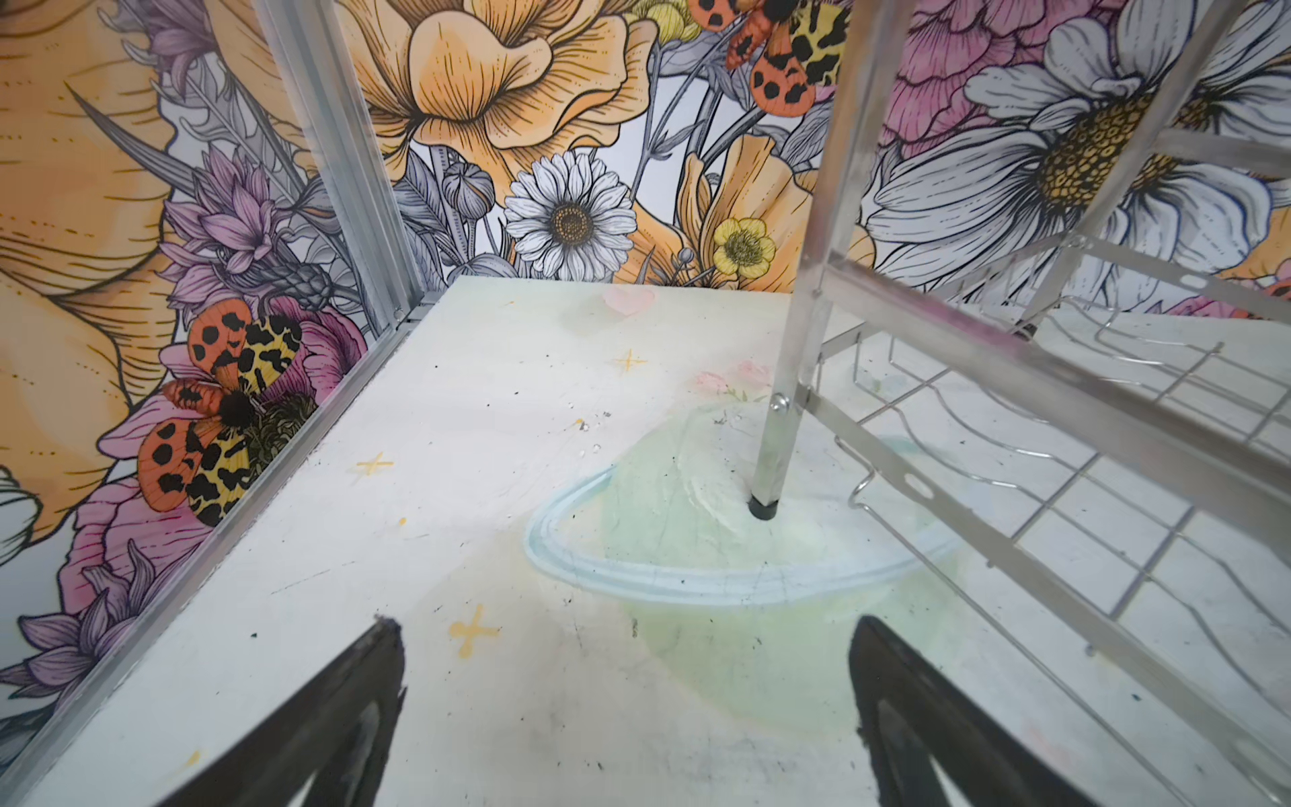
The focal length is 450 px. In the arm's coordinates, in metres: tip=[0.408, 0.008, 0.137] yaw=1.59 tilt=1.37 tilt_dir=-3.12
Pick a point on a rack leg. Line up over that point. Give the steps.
Rack leg: pixel (778, 433)
Going straight down, the gripper lands: below the picture
Error right in the picture ≈ 0.076 m
Error up in the picture ≈ 0.122 m
Picture right, in the arm's axes = (cos(yaw), sin(yaw)) = (cos(1.59), sin(1.59)) = (-0.019, 1.000)
Picture up, in the arm's axes = (-sin(yaw), cos(yaw)) = (-1.000, -0.019)
Move = error right × picture right + error up × picture up = 0.076 × (-0.019, 1.000) + 0.122 × (-1.000, -0.019) = (-0.123, 0.074) m
Target = tip + move = (0.408, 0.008) + (-0.123, 0.074) = (0.285, 0.082) m
Distance to move = √((-0.123)² + 0.074²) = 0.144 m
Lined up before moving (within 0.02 m)? 0.144 ≥ 0.02, so no
